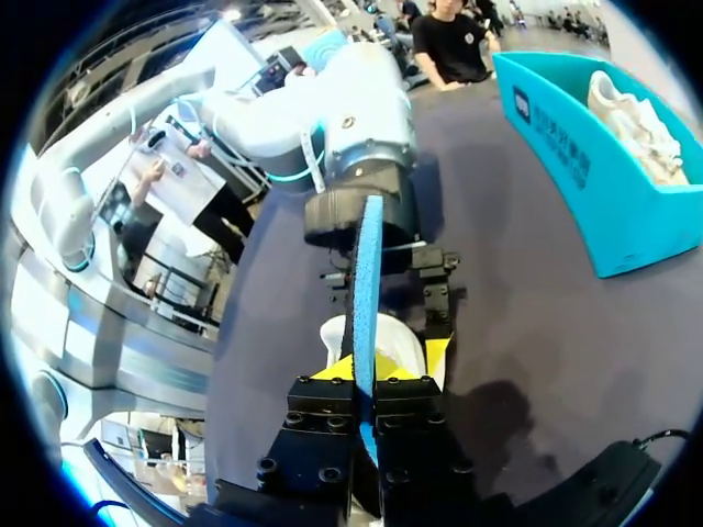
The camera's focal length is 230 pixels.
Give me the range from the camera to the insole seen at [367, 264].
0.094 m

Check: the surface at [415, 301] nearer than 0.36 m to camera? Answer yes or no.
Yes

